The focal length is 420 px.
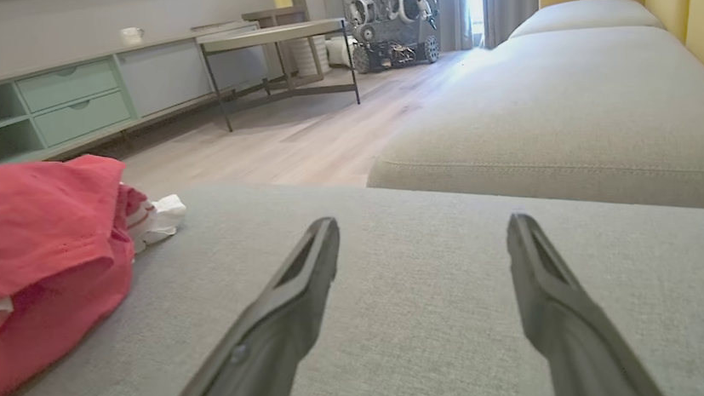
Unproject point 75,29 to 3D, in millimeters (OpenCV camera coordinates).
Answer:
(-1389, -854, 2302)

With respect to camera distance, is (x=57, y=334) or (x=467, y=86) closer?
(x=57, y=334)

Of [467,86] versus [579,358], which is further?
[467,86]

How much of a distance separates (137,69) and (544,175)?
2.271 meters

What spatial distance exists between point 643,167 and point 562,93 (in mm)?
231

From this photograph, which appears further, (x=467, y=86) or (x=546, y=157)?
(x=467, y=86)

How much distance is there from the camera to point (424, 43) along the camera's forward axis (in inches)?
127.32

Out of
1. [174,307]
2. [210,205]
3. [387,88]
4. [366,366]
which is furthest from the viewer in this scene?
[387,88]

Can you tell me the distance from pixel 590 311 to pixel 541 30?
5.721ft

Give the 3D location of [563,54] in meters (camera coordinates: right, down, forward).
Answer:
(0.495, -0.340, 0.918)

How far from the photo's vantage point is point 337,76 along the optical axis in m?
3.402

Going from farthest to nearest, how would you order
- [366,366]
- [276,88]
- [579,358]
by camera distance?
[276,88]
[366,366]
[579,358]

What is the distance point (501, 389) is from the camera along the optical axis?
7.31 inches

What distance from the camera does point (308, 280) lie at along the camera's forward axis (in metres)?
0.089

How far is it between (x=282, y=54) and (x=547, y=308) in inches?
126.24

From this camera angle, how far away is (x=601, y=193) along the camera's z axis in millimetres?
465

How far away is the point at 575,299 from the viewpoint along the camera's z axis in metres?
0.072

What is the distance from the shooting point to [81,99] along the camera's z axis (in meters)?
2.046

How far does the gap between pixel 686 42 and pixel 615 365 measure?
1478mm

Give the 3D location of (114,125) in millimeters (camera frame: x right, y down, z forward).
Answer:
(-1125, -347, 2179)

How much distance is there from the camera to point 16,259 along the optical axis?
265mm

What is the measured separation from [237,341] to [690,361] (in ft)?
0.671

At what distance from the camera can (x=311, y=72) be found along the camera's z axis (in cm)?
339.2
